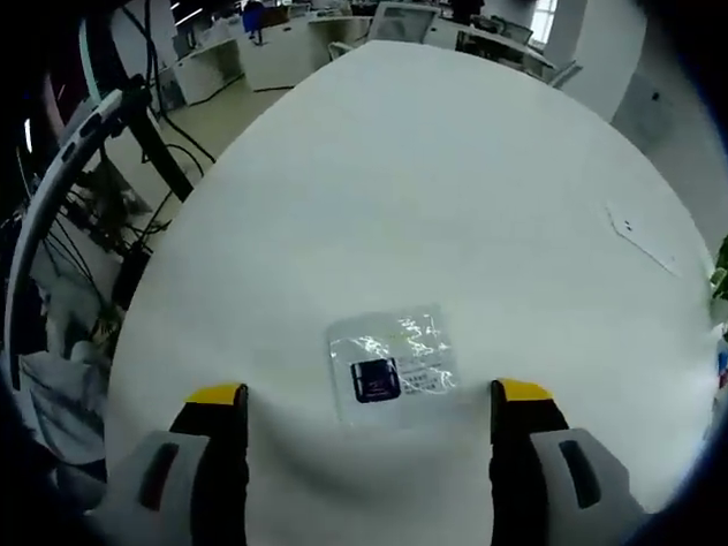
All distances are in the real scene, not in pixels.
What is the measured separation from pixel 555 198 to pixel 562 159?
106mm

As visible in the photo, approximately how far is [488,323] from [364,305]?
7.7cm

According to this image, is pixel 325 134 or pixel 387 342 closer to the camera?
pixel 387 342

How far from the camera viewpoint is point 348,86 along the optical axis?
27.6 centimetres

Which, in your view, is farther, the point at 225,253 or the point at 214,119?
the point at 214,119

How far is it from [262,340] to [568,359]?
0.672ft

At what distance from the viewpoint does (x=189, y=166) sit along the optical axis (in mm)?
1291

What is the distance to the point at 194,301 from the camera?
0.145 meters

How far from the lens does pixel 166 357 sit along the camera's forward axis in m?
0.126

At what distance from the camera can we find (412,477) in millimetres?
96

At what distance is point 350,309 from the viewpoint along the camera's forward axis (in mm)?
140

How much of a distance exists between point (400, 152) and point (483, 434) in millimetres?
225

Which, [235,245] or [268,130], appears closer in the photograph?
[235,245]

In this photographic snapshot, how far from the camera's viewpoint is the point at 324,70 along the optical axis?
1.054 feet

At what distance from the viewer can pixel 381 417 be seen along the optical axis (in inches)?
4.46

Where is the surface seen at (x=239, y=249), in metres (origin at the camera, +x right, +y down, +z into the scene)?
(-0.091, -0.017, 0.161)

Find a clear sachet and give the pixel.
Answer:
[394,363]

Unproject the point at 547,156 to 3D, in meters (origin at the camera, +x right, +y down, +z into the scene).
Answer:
(0.226, -0.145, 0.212)
